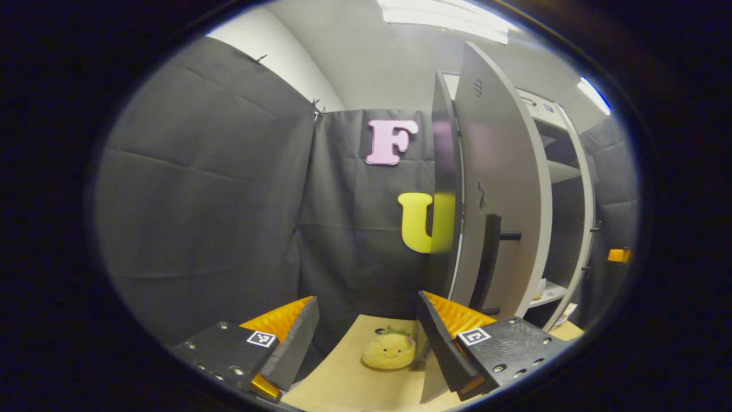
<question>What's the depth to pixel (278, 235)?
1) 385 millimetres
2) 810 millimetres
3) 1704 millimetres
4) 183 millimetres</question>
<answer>2) 810 millimetres</answer>
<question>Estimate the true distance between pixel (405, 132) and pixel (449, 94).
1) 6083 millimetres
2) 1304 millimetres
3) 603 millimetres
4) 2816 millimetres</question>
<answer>3) 603 millimetres</answer>
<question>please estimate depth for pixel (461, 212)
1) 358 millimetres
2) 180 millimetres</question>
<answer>1) 358 millimetres</answer>
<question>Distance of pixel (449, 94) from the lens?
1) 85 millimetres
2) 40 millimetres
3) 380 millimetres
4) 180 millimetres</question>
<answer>3) 380 millimetres</answer>
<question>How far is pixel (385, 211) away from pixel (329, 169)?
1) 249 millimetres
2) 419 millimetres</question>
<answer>2) 419 millimetres</answer>
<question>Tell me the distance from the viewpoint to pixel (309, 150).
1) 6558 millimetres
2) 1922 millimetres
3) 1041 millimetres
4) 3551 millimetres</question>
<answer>3) 1041 millimetres</answer>
